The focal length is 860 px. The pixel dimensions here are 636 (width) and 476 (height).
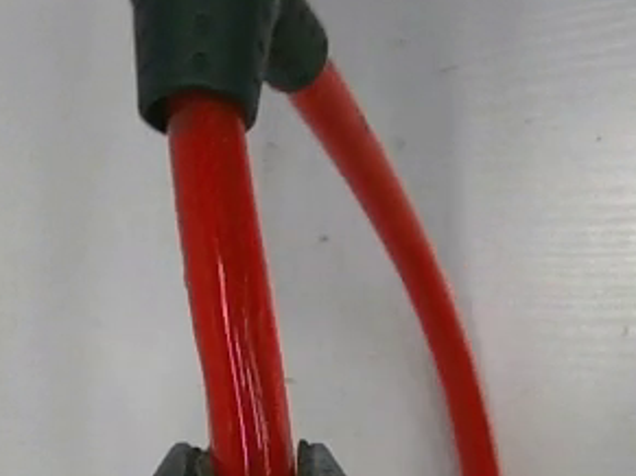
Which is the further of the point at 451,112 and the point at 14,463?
the point at 14,463

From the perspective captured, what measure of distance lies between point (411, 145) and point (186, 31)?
18.6 centimetres

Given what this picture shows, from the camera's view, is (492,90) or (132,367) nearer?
(492,90)

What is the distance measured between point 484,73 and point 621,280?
0.09 m

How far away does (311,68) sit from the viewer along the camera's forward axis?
171 millimetres

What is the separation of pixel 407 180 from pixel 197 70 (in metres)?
0.18

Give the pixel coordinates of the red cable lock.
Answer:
[224,311]

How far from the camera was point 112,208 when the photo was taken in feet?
1.17

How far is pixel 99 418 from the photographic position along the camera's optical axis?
1.125ft

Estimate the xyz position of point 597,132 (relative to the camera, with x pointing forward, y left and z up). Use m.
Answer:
(0.290, -0.090, 0.033)

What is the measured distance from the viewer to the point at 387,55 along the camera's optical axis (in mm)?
320

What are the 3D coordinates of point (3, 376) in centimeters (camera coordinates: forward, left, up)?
(36.4, 13.8, -6.0)

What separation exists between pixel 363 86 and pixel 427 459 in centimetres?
13.6

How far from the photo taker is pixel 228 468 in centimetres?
11.9

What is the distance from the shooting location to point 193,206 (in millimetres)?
129

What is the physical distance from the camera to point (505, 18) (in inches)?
12.08

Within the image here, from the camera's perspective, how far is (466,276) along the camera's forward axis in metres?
0.30

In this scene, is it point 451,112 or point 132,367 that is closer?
point 451,112
